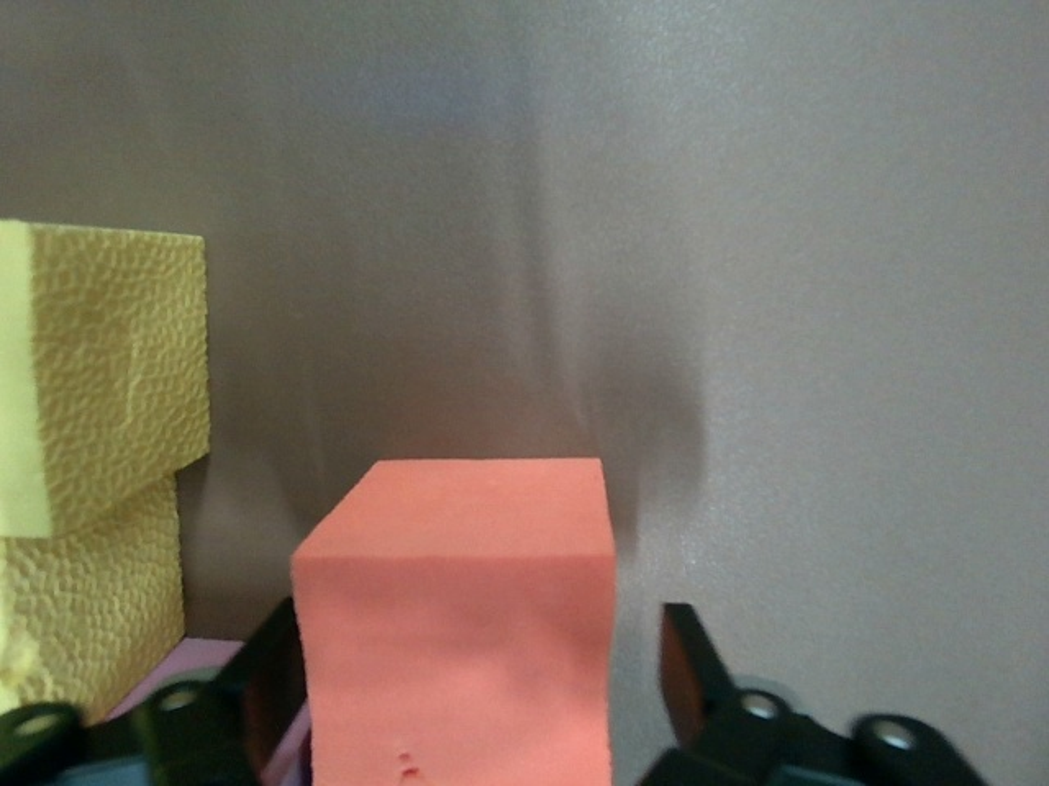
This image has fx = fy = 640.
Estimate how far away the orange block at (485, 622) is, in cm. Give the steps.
True size ≈ 5.8 cm
Edge pixels: (299, 622), (612, 622)
Size in the image = 612 - 299 = 313 px
Distance from the camera = focal length · true size / size in the image = 640 · 5.8 / 313 = 11.9 cm
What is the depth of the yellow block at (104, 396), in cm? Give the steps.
True size ≈ 5.8 cm
Edge pixels: (104, 230), (104, 511)
Size in the image = 511 - 230 = 281 px
Distance from the camera = focal length · true size / size in the image = 640 · 5.8 / 281 = 13.2 cm
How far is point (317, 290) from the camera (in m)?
0.165
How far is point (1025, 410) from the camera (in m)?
0.164
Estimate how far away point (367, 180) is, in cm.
15.9
